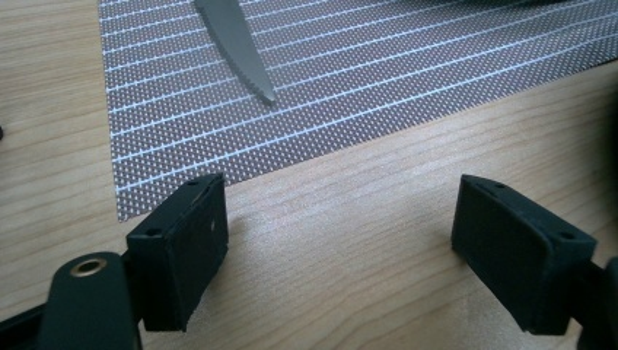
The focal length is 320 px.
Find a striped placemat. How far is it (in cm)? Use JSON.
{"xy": [365, 72], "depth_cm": 13.9}
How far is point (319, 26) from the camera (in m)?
0.15
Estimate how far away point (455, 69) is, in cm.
14.0
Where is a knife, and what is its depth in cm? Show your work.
Pixel: (238, 44)
Opposite edges: (223, 58), (253, 41)
Apparent size = √((253 - 223)² + (58 - 41)²) = 34 px
True size ≈ 1.6 cm
Depth = focal length × true size / apparent size = 320 × 1.6 / 34 = 15.1 cm
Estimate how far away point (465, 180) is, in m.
0.08
